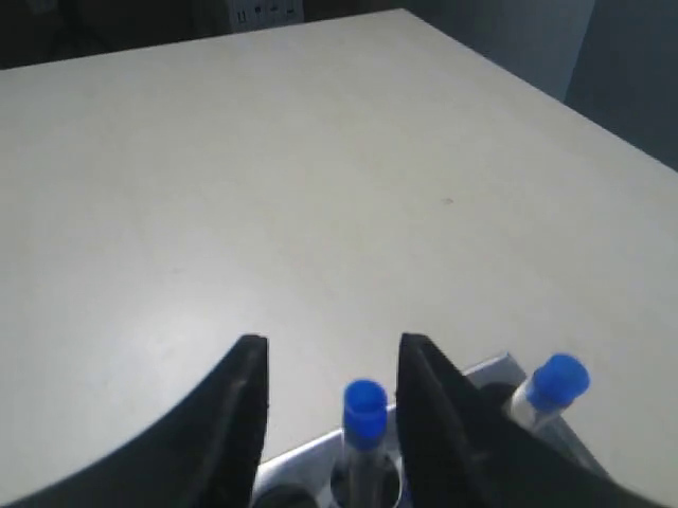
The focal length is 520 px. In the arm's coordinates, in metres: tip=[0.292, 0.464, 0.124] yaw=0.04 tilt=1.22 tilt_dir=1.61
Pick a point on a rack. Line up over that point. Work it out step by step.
Rack: pixel (307, 450)
Where the gripper would land: (332, 481)
Gap right in the image ≈ -0.008 m
Gap up in the image ≈ 0.009 m
Image right, in the arm's axes = (cos(yaw), sin(yaw)) = (cos(0.04), sin(0.04)) = (0.999, 0.040)
Image up, in the arm's axes = (-sin(yaw), cos(yaw)) = (-0.040, 0.999)
Move = gap right × image right + gap up × image up = -0.008 × (0.999, 0.040) + 0.009 × (-0.040, 0.999) = (-0.008, 0.009) m
Goal = tip + move = (0.292, 0.464) + (-0.008, 0.009) = (0.284, 0.473) m
Length of the move = √((-0.008)² + 0.009²) = 0.012 m
Already lined up (within 0.02 m)? 0.012 < 0.02, so yes
